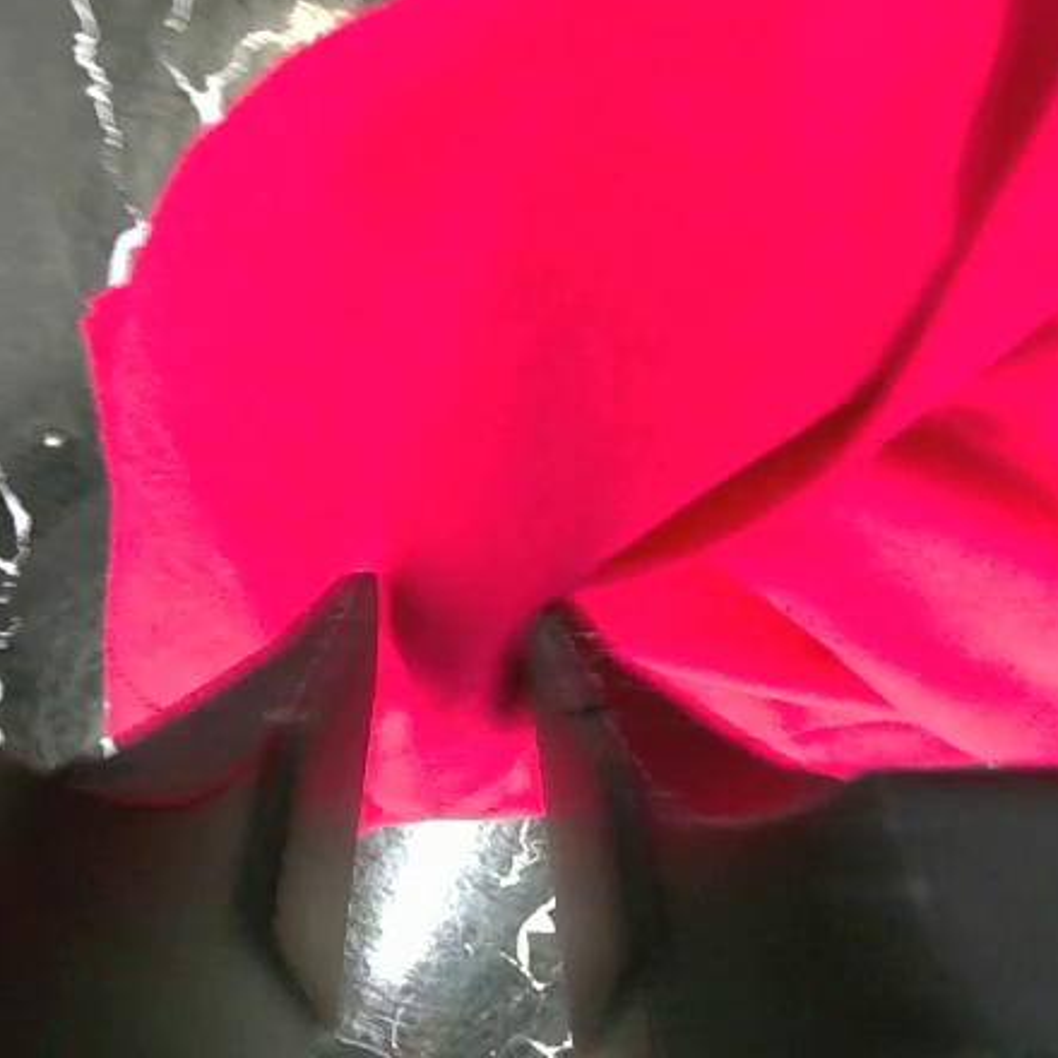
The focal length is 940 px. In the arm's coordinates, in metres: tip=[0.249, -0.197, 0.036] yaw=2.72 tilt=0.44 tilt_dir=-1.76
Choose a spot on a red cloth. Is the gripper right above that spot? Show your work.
Red cloth: at (652, 268)
Where the gripper would land: (451, 611)
Offset right in the image ≈ 0.027 m
Offset up in the image ≈ 0.054 m
Image right, in the arm's axes = (cos(yaw), sin(yaw)) = (cos(2.72), sin(2.72)) = (-0.912, 0.409)
Image up, in the arm's axes = (-sin(yaw), cos(yaw)) = (-0.409, -0.912)
Move = offset right * image right + offset up * image up = 0.027 * (-0.912, 0.409) + 0.054 * (-0.409, -0.912) = (-0.047, -0.038) m
Goal = tip + move = (0.249, -0.197) + (-0.047, -0.038) = (0.202, -0.235) m
Length of the move = sqrt((-0.047)^2 + (-0.038)^2) = 0.060 m
Lined up (within 0.02 m)? 0.060 >= 0.02, so no
